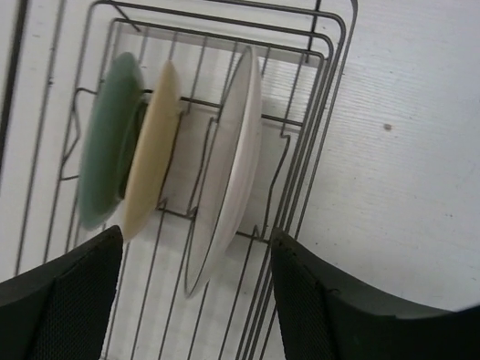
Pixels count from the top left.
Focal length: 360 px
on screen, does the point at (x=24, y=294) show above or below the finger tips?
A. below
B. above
A
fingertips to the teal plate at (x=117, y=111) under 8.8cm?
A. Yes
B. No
B
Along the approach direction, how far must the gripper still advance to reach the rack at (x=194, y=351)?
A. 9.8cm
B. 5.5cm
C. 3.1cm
C
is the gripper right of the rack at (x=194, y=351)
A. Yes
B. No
A
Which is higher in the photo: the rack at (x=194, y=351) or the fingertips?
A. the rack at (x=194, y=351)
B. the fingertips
B
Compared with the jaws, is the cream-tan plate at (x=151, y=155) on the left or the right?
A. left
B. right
A
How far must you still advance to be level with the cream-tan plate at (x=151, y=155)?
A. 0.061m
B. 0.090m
B
